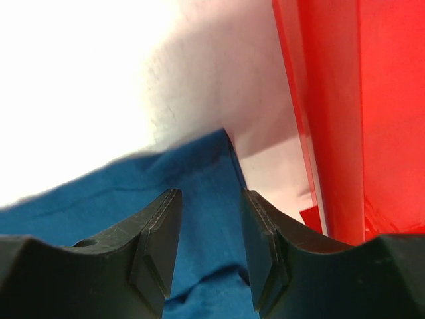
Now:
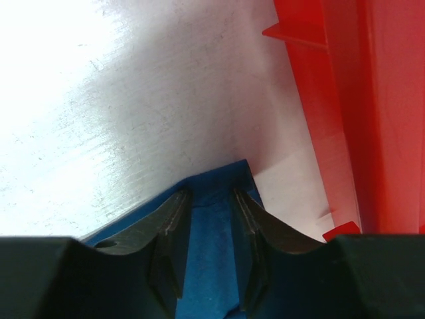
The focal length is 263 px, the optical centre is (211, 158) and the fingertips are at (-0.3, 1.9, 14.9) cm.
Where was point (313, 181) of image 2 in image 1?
[294, 157]
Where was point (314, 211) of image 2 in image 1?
[294, 188]
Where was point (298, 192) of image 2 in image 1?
[279, 166]
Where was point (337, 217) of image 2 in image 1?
[314, 198]
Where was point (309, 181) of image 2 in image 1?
[290, 157]
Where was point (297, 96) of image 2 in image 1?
[283, 65]
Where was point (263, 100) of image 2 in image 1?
[249, 65]
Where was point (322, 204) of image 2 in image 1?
[303, 183]
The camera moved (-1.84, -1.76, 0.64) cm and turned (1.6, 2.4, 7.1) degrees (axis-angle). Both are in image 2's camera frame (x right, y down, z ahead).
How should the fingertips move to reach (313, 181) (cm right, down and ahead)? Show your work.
In image 1: (294, 157)
Lens distortion: small
Corrected for the turn = (294, 157) rotated by (-1.6, -2.4, -7.1) degrees = (282, 155)
Parallax in x = 282 - 313 = -31 px
Pixels from centre = 282 - 211 = 71 px
Depth = (focal length * move right - pixels from centre * move ahead) / parallax = (263 * (-1.84) - 71 * 0.64) / (-31) = (-483.92 - 45.44) / (-31) = -529.36 / (-31) = 17.1 cm
Right of the camera = (x - centre x) * depth / focal length = (313 - 211) * 17.1 / 263 = 6.6 cm
Down from the camera = (y - centre y) * depth / focal length = (181 - 158) * 17.1 / 263 = 1.5 cm
From the fingertips = (right, down, depth) - fingertips = (6.6, 1.5, 17.1) - (-0.3, 1.9, 14.9) = (6.9, -0.4, 2.2) cm
Between the fingers? no
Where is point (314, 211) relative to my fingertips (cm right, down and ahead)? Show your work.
In image 1: (294, 188)
Lens distortion: small
Corrected for the turn = (294, 188) rotated by (-1.6, -2.4, -7.1) degrees = (286, 185)
Parallax in x = 286 - 314 = -28 px
Pixels from centre = 286 - 211 = 75 px
Depth = (focal length * move right - pixels from centre * move ahead) / parallax = (263 * (-1.84) - 75 * 0.64) / (-28) = (-483.92 - 48) / (-28) = -531.92 / (-28) = 19.0 cm
Right of the camera = (x - centre x) * depth / focal length = (314 - 211) * 19.0 / 263 = 7.4 cm
Down from the camera = (y - centre y) * depth / focal length = (211 - 158) * 19.0 / 263 = 3.8 cm
From the fingertips = (right, down, depth) - fingertips = (7.4, 3.8, 19.0) - (-0.3, 1.9, 14.9) = (7.7, 1.9, 4.1) cm
Between the fingers? no
